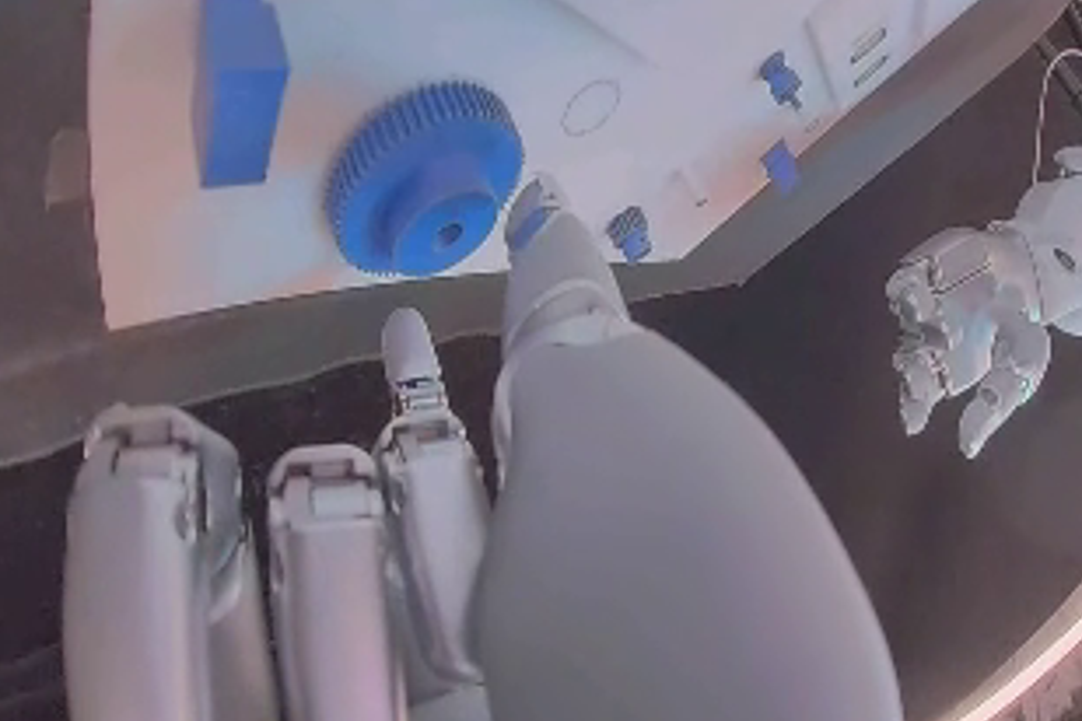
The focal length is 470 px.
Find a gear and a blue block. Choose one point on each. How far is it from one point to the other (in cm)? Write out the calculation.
Gear: pixel (428, 176), depth ≈ 11.3 cm
Blue block: pixel (236, 78), depth ≈ 5.5 cm
Offset across the image ≈ 1.8 cm
Depth offset = 11.3 - 5.5 = 5.8 cm
Total distance = √(offset across the image² + depth offset²) = √(1.8² + 5.8²) = 6.1 cm
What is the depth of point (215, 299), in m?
0.13
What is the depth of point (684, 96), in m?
0.17
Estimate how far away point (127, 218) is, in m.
0.08
